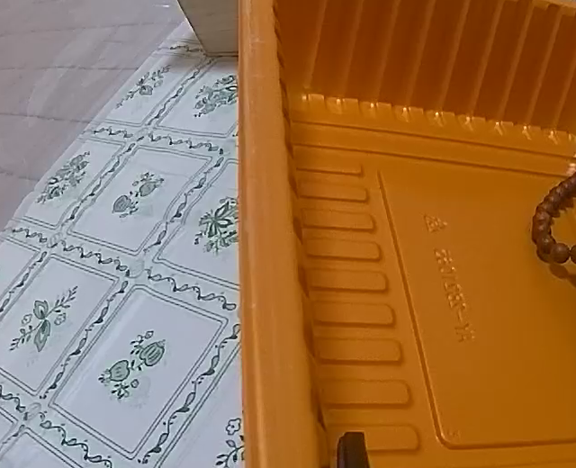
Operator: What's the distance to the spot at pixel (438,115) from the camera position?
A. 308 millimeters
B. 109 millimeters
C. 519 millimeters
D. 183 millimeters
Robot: A. 308 millimeters
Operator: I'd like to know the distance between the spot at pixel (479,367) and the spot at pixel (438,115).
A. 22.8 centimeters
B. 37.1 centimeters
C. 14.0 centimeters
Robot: C. 14.0 centimeters
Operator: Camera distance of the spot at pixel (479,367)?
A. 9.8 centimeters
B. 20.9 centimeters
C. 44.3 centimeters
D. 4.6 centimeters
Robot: B. 20.9 centimeters
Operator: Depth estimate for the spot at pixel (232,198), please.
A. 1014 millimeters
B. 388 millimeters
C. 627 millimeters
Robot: B. 388 millimeters
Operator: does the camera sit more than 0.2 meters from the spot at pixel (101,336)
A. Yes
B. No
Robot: A. Yes
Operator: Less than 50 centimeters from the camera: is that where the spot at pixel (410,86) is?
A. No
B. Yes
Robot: B. Yes
